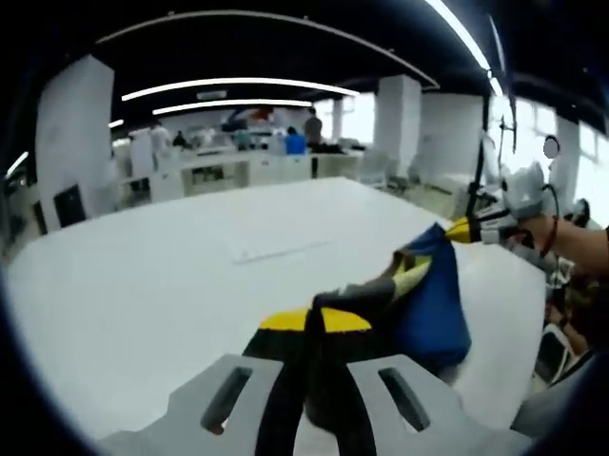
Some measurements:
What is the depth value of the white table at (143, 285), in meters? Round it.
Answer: 0.30
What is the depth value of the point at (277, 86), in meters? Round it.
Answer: 5.06
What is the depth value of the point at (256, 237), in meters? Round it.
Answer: 0.52
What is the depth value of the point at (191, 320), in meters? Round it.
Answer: 0.26
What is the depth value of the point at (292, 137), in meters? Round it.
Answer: 2.52
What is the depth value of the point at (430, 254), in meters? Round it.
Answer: 0.26
